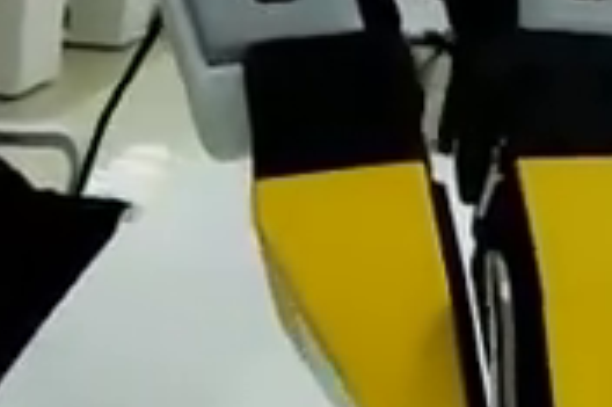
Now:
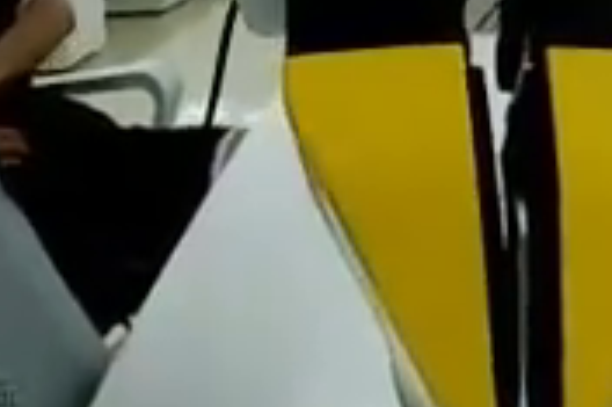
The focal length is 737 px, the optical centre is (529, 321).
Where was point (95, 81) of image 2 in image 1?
[15, 135]
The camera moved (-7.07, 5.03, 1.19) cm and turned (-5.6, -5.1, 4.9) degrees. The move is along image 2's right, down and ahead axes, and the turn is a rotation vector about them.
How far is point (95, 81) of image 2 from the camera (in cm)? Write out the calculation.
Same point in image 1: (15, 135)
Lens distortion: too large to triangulate
Depth ≈ 93.4 cm
